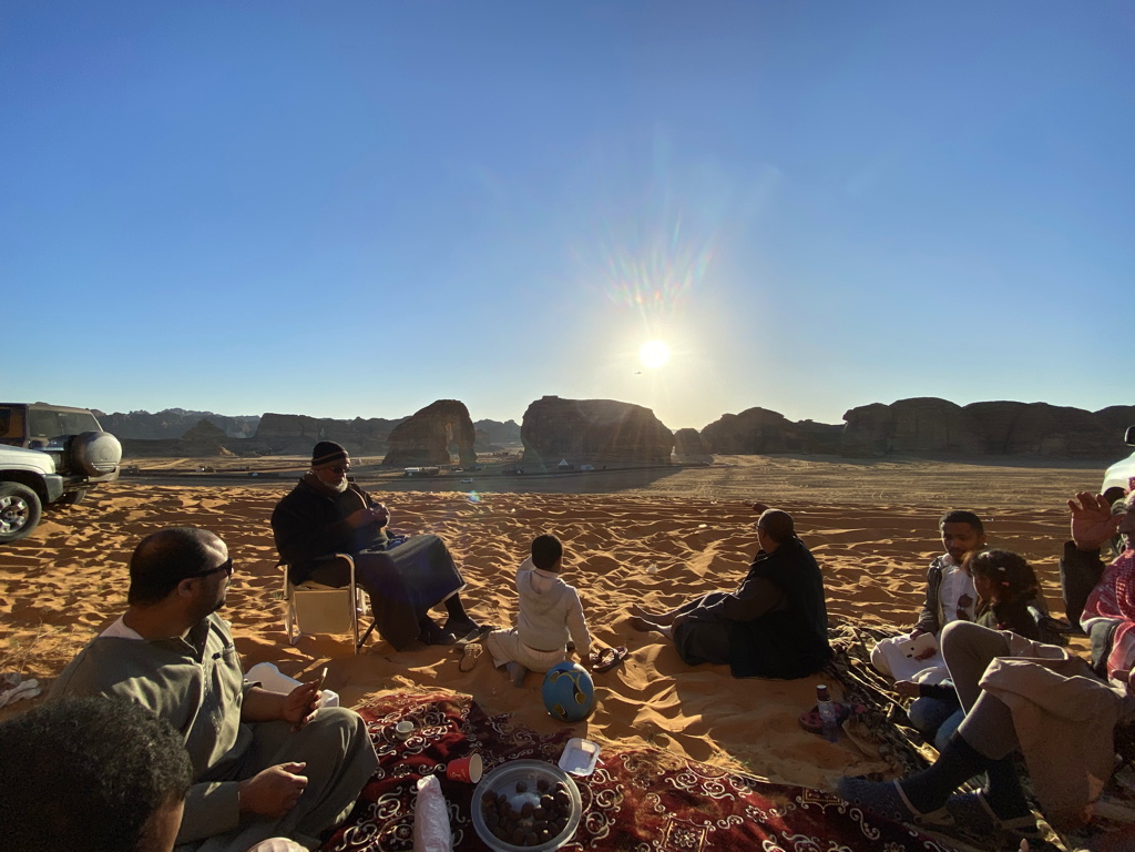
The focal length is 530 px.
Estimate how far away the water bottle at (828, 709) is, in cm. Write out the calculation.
Opposite edges: (822, 684), (832, 741)
Actual span ≈ 33.4 cm
Span in the image = √((832 - 822)² + (741 - 684)²) = 58 px
Depth = focal length · actual span / span in the image = 530 · 33.4 / 58 = 305.2 cm
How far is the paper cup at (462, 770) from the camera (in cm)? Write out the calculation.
Opposite edges: (445, 768), (483, 768)
Actual span ≈ 17.2 cm
Span in the image = 483 - 445 = 38 px
Depth = focal length · actual span / span in the image = 530 · 17.2 / 38 = 239.9 cm
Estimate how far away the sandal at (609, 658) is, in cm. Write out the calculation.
Opposite edges: (590, 663), (628, 655)
Actual span ≈ 29.5 cm
Span in the image = √((628 - 590)² + (663 - 655)²) = 39 px
Depth = focal length · actual span / span in the image = 530 · 29.5 / 39 = 400.9 cm
